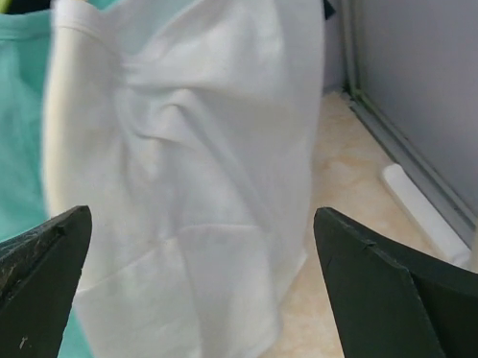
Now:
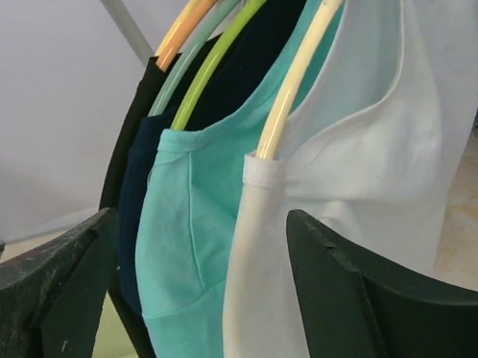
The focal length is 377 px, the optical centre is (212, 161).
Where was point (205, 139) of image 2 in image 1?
[32, 29]
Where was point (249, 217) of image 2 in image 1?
[61, 63]
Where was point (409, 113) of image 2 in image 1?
[248, 12]
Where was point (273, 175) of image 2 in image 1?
[84, 17]
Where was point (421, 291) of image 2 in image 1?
on the gripper
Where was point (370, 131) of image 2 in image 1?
[210, 23]
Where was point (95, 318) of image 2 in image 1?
on the gripper
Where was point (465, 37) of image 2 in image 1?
out of view
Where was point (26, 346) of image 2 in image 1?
on the gripper
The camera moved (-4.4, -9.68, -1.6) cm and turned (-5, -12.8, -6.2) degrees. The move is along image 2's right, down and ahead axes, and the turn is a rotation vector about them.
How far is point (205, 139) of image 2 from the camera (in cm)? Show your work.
Match in image 1: (32, 29)
Lens distortion: small
Corrected for the turn = (32, 29) rotated by (5, 12.8, 6.2) degrees = (138, -12)
Parallax in y = -12 - 139 = -151 px
Pixels from centre = -12 - 161 = -173 px
Depth = (focal length * move down - pixels from centre * move ahead) / parallax = (377 * (-9.68) - (-173) * (-1.6)) / (-151) = (-3649.36 - 276.8) / (-151) = -3926.16 / (-151) = 26.0 cm
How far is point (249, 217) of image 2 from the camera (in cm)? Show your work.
Match in image 1: (61, 63)
Lens distortion: small
Corrected for the turn = (61, 63) rotated by (5, 12.8, 6.2) degrees = (162, 23)
Parallax in y = 23 - 217 = -194 px
Pixels from centre = 23 - 161 = -138 px
Depth = (focal length * move down - pixels from centre * move ahead) / parallax = (377 * (-9.68) - (-138) * (-1.6)) / (-194) = (-3649.36 - 220.8) / (-194) = -3870.16 / (-194) = 19.9 cm
